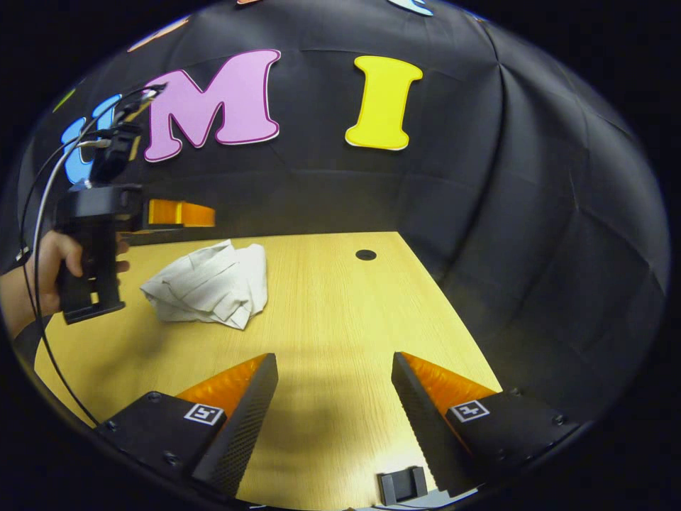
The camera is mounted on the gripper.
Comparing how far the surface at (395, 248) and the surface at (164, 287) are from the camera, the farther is the surface at (395, 248).
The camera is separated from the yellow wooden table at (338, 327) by 39 cm.
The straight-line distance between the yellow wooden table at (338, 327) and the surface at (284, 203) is 39 cm.
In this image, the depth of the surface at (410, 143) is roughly 50 cm.
